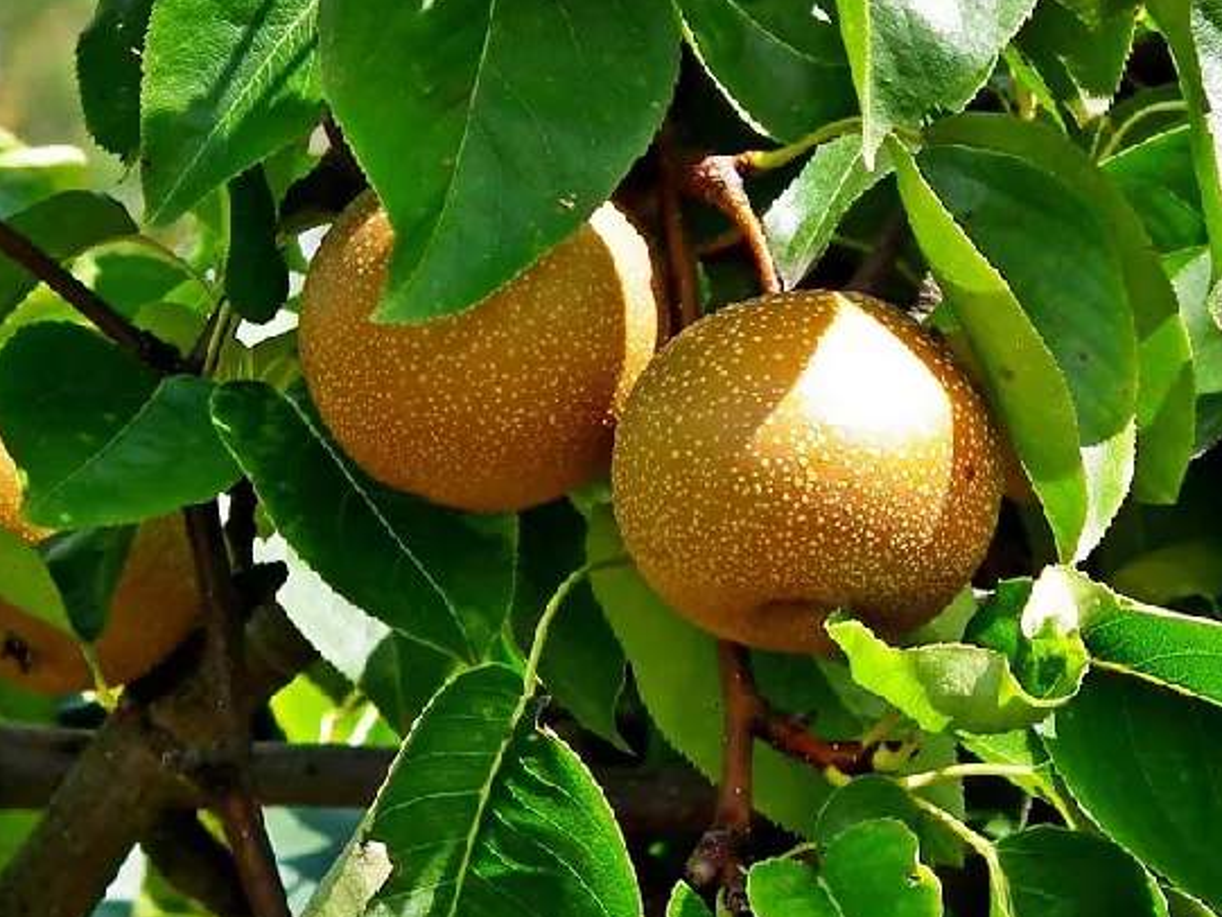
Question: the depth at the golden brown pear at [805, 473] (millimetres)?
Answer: Roughly 644 mm from the viewpoint.

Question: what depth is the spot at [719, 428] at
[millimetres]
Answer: That's 641 mm.

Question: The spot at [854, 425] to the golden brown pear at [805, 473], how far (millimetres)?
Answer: 12 mm or so.

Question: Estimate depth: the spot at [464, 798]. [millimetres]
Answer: Looks like 658 mm.

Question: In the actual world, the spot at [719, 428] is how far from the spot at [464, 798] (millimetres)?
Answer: My estimate is 79 mm.

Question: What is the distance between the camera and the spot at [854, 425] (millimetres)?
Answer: The spot at [854, 425] sits about 645 mm away.

